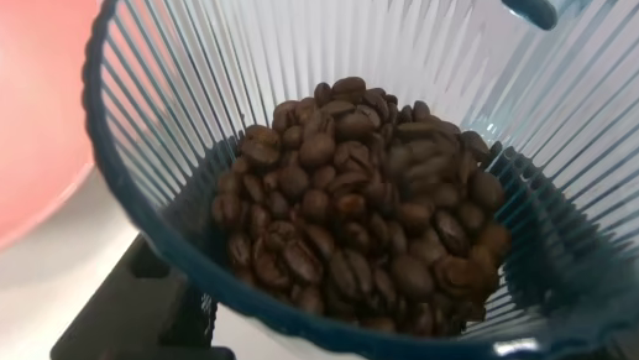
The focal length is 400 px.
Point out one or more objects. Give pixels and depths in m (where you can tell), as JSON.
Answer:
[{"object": "pink bowl", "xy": [0, 107], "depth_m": 0.183}, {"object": "cup", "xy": [629, 131]}]

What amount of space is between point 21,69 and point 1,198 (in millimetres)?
59

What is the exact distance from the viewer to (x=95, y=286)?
217mm

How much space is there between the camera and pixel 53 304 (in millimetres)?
206

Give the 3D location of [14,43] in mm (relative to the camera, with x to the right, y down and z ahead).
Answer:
(-136, -61, 180)

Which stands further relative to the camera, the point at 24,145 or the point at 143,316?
the point at 24,145

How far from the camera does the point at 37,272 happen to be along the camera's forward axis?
202 mm

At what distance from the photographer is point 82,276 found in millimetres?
214

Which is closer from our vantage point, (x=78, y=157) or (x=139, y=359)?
(x=139, y=359)

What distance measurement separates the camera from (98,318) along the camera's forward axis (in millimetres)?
70

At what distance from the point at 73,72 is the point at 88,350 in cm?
14.8

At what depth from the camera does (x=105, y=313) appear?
2.79 inches

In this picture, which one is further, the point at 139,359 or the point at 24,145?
the point at 24,145

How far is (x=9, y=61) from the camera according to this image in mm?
182

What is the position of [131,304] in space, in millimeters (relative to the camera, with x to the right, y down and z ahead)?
(-34, 23, 73)

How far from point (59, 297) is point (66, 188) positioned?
0.092m

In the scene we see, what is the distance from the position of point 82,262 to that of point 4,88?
92 millimetres

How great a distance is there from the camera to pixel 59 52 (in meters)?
0.173
